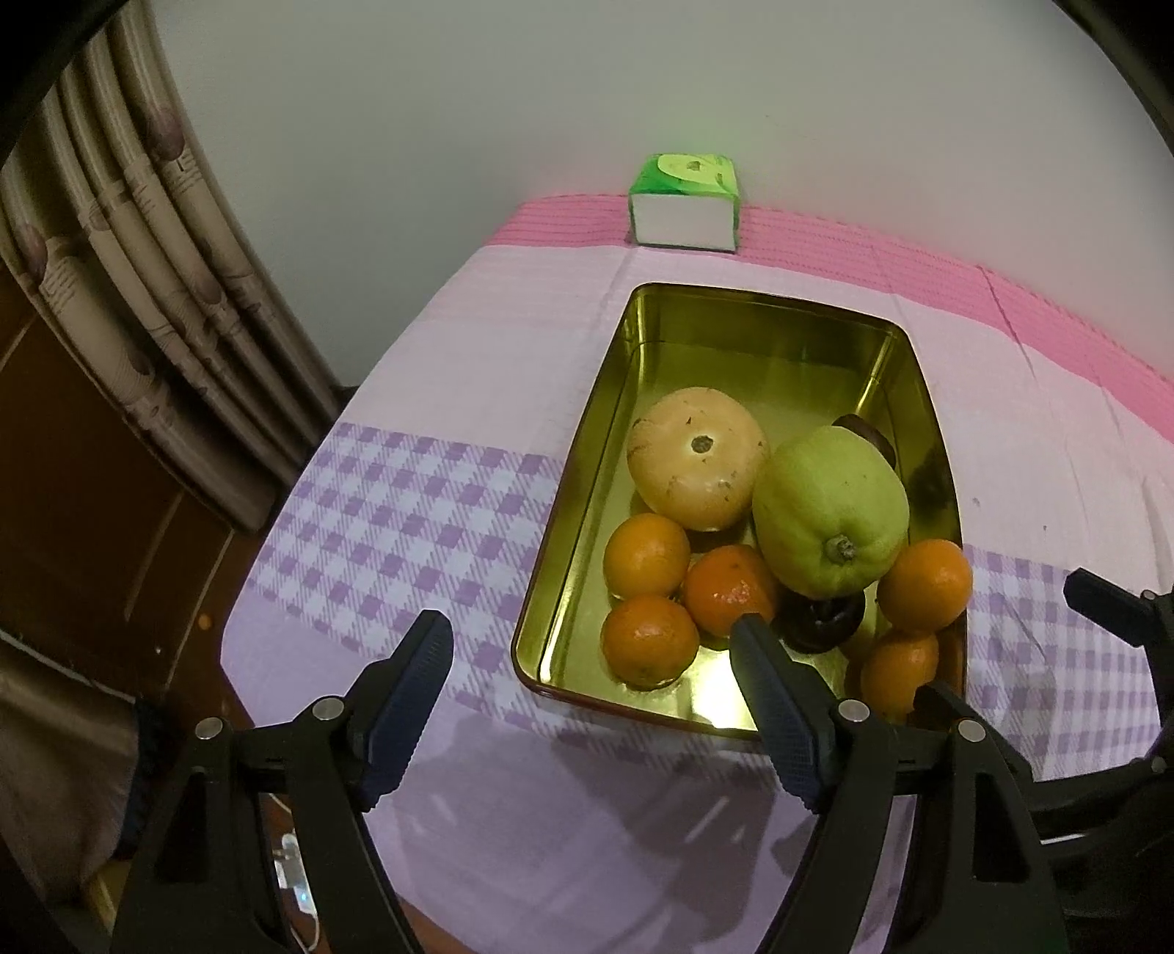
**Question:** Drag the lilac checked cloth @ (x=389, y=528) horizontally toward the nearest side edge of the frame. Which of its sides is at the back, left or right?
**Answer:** Right

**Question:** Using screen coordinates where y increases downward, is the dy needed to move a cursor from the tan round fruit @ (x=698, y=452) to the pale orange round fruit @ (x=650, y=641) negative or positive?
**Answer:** Positive

